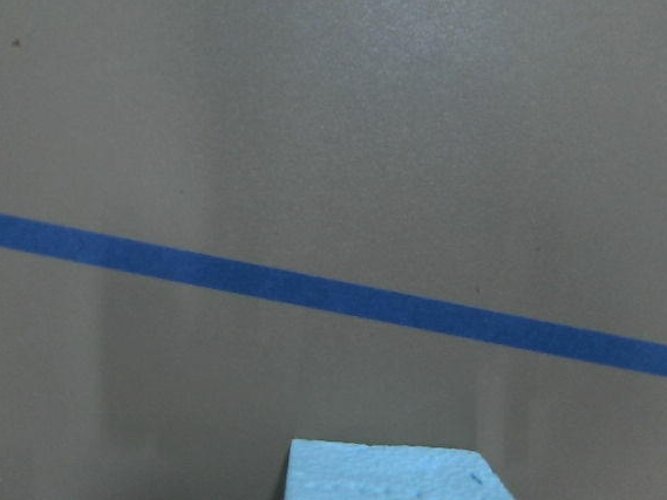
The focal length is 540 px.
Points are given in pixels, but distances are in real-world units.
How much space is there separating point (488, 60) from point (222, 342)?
0.122 meters

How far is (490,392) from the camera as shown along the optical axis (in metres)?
0.172

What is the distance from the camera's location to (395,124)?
0.169 m

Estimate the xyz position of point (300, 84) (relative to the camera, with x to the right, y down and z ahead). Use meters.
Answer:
(-0.010, -0.052, 0.168)

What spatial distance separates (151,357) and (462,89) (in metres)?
0.129

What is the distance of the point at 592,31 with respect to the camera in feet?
0.560

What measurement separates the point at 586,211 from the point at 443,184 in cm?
4.7

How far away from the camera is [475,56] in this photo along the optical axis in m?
0.170

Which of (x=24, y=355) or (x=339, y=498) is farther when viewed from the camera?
(x=24, y=355)

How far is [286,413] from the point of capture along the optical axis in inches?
6.71

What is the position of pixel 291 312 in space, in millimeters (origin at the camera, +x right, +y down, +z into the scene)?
(-13, 19, 170)

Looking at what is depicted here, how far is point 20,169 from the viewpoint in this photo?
16.6 centimetres

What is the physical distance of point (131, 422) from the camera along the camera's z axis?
16.9 centimetres

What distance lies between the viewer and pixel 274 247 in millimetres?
169

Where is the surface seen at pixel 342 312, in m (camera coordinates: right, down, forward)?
(0.003, 0.020, 0.170)

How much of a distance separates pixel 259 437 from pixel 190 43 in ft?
0.409

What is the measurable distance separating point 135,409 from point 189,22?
0.121 meters

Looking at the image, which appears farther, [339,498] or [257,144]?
[257,144]

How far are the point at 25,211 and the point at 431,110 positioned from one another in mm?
130

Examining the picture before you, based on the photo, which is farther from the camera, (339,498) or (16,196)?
(16,196)

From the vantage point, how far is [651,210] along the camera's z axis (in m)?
0.173
